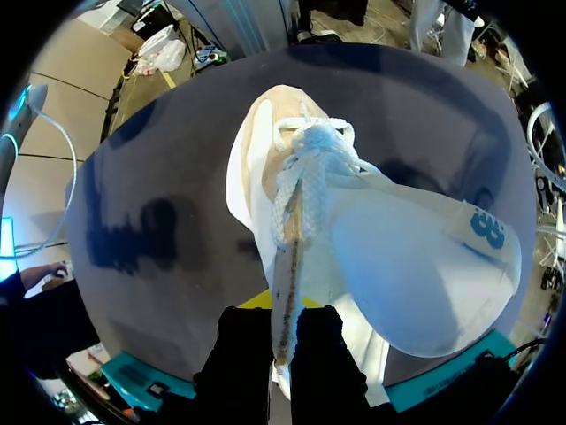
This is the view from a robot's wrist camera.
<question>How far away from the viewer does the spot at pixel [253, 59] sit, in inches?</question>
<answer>8.8 inches</answer>
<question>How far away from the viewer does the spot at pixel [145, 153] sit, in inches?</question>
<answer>10.3 inches</answer>
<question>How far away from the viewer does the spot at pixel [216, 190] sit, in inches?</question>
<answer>9.4 inches</answer>
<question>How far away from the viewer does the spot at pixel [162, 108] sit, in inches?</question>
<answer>9.9 inches</answer>
